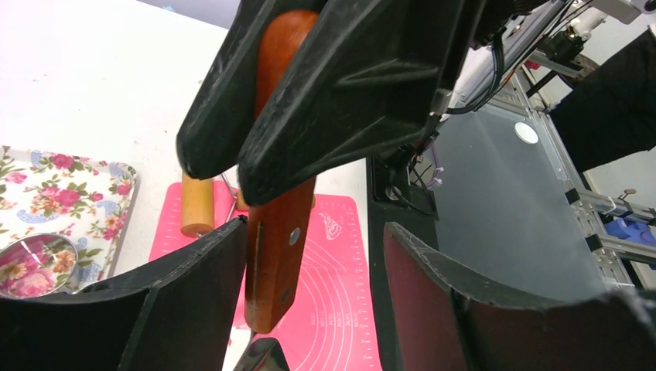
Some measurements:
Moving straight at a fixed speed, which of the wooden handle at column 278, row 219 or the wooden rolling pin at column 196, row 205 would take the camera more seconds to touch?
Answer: the wooden rolling pin
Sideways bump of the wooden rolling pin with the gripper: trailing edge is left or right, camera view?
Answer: right
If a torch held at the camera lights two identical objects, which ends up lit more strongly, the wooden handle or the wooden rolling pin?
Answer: the wooden handle
